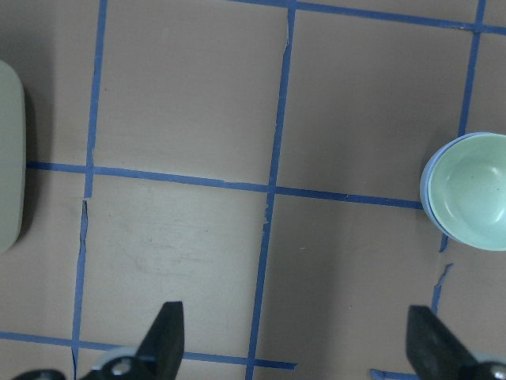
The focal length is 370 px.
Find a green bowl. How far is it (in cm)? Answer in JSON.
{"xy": [468, 178], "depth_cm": 48.6}
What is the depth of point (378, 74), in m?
0.479
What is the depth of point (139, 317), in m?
0.506
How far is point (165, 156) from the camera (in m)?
0.488
